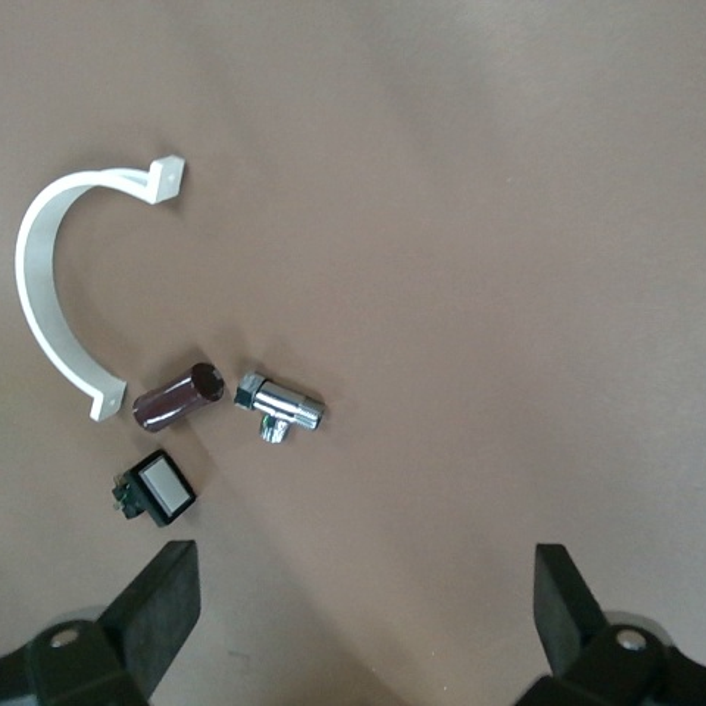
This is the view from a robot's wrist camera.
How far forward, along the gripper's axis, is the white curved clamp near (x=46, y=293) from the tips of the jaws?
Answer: Only counting the approach direction, the white curved clamp near (x=46, y=293) is forward of the fingertip plane by 25.2 centimetres.
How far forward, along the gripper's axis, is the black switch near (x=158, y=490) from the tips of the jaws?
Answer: Only counting the approach direction, the black switch near (x=158, y=490) is forward of the fingertip plane by 25.3 centimetres.
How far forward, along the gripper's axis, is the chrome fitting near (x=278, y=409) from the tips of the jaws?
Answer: Only counting the approach direction, the chrome fitting near (x=278, y=409) is forward of the fingertip plane by 21.7 centimetres.
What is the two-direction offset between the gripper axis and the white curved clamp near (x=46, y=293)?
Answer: The sideways and vertical offset from the gripper's axis to the white curved clamp near (x=46, y=293) is 24.7 centimetres to the left and 8.8 centimetres up.
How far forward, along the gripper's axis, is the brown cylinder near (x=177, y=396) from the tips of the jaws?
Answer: Only counting the approach direction, the brown cylinder near (x=177, y=396) is forward of the fingertip plane by 22.4 centimetres.
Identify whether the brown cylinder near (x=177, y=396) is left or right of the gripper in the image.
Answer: For alignment with the brown cylinder near (x=177, y=396), the direction of travel is left.
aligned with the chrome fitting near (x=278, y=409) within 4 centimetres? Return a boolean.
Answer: false
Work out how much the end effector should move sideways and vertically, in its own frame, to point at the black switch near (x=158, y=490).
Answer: To line the gripper up with the black switch near (x=158, y=490) in its own frame, it should move 17.1 centimetres to the left and 5.8 centimetres down.
